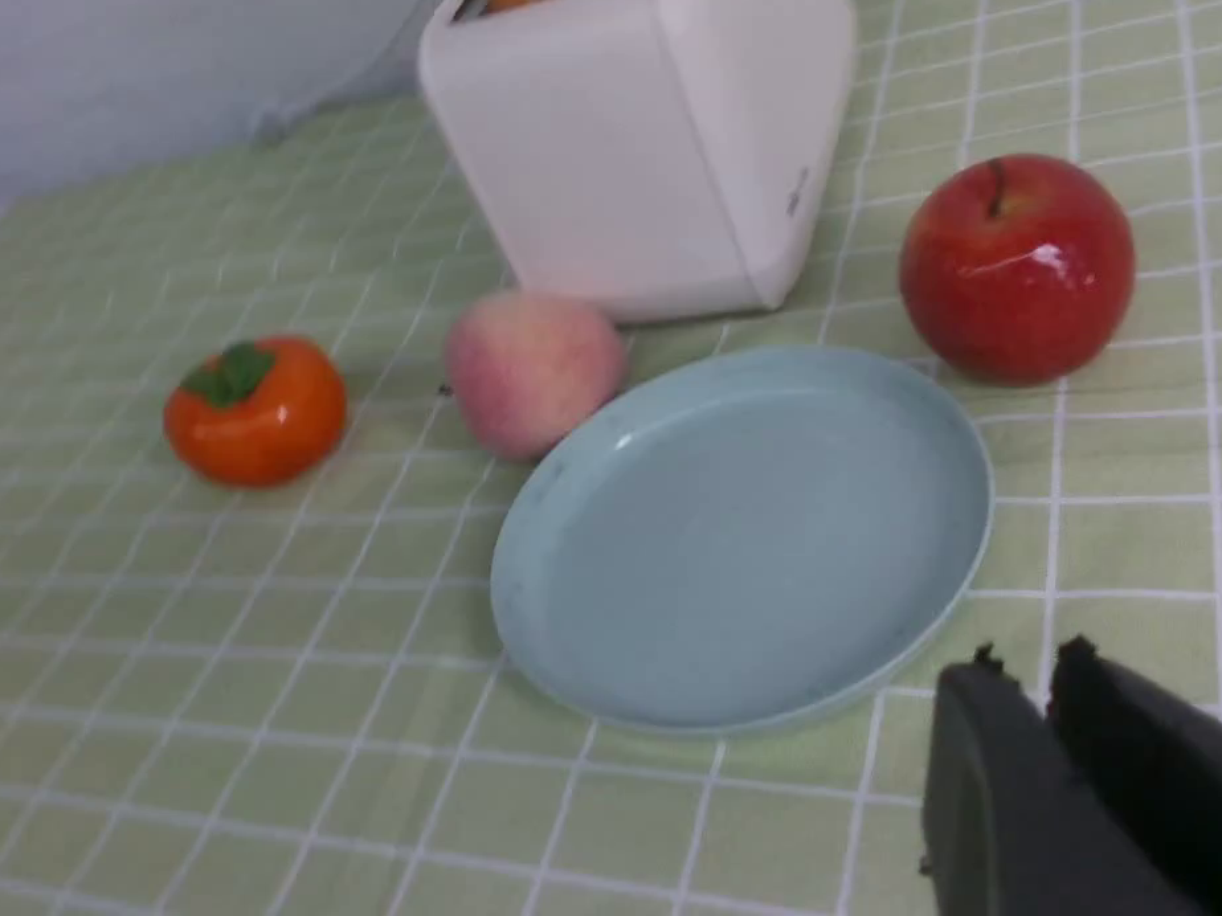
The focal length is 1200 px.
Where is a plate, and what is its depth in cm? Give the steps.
Location: (744, 534)
Edge pixels: (491, 589), (992, 494)
Span in the image = sqrt((992 - 491)**2 + (589 - 494)**2) = 510 px
Actual span ~ 18.6 cm
Distance from the camera = focal length * actual span / span in the image = 1200 * 18.6 / 510 = 43.8 cm
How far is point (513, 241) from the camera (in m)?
0.525
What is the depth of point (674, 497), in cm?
48.0
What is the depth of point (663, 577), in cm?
45.2
